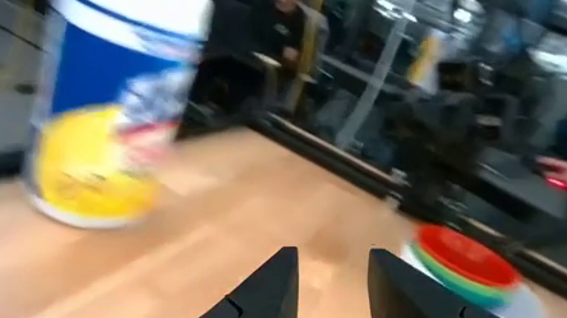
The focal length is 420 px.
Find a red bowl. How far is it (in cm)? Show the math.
Pixel: (461, 254)
Edge pixels: (418, 233), (517, 283)
Span in the image = sqrt((517 - 418)^2 + (283 - 233)^2) = 111 px
Physical span: about 11.2 cm
Depth = focal length * physical span / span in the image = 420 * 11.2 / 111 = 42.4 cm
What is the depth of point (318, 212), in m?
0.582
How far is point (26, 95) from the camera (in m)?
2.573
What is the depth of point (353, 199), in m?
0.682
